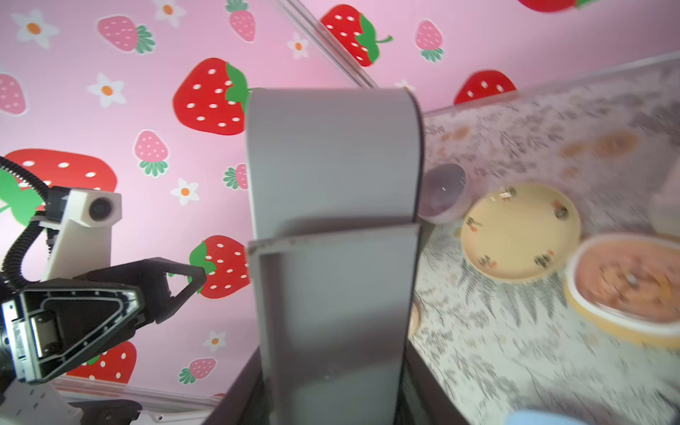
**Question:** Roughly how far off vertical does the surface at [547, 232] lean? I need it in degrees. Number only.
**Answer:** 86

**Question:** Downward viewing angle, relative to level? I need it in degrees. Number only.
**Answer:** 28

